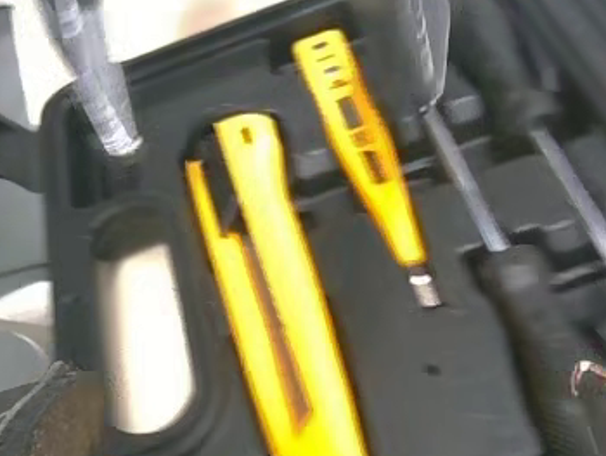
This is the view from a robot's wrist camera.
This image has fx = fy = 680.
Query: open gripper how much for the screwdriver at (361, 141) in millimeters? Tell me briefly.
Result: Around 17 millimeters, I'd say.
Query: Tell me the distance from the viewpoint to the screwdriver at (361, 141). Use millimeters. Tell me briefly.
Result: Approximately 229 millimeters.
